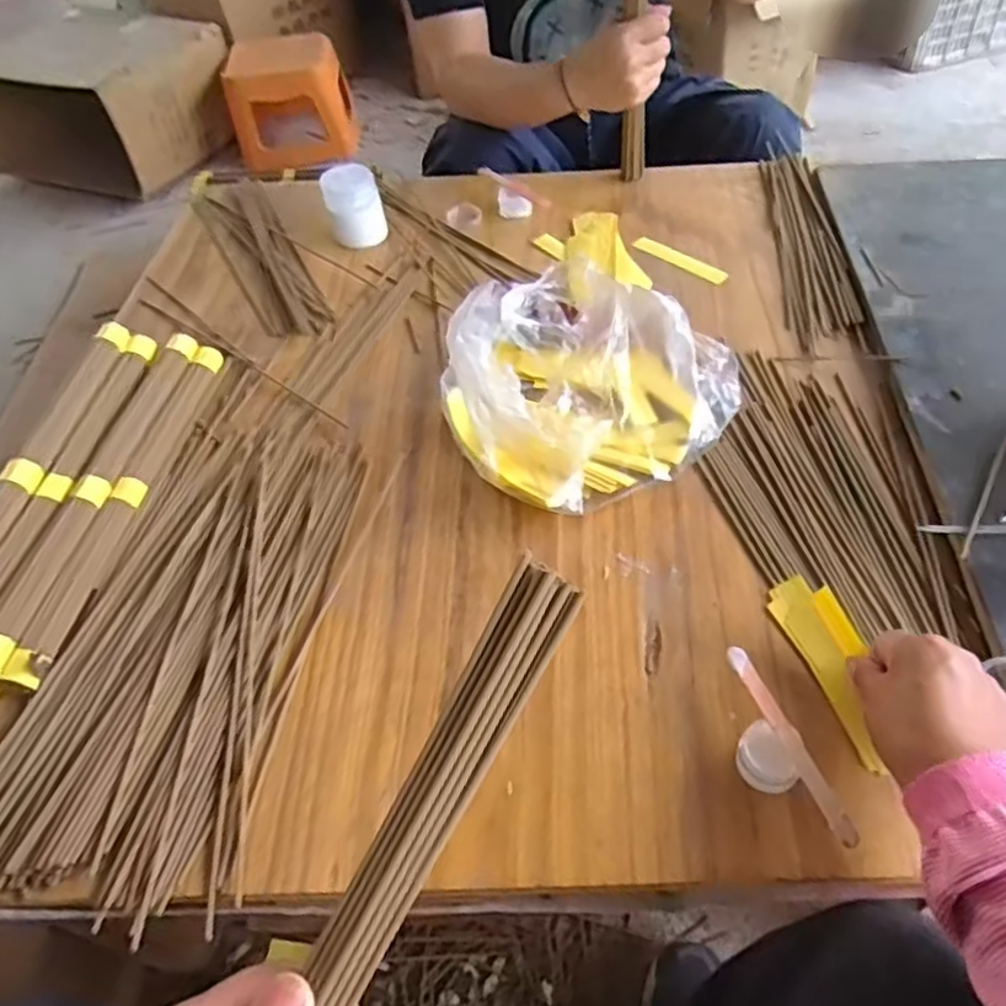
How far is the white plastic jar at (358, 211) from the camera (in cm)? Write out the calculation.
Edge pixels: (341, 163), (366, 249)
True size: about 9.5 cm
Apparent size = sqrt((366 - 341)^2 + (249 - 163)^2) = 90 px
Focal length: about 750 px
Depth = focal length * true size / apparent size = 750 * 9.5 / 90 = 79.2 cm
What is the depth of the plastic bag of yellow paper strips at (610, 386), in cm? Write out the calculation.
Edge pixels: (440, 386), (739, 386)
True size: about 24.0 cm
Apparent size = 739 - 440 = 299 px
Depth = focal length * true size / apparent size = 750 * 24.0 / 299 = 60.2 cm
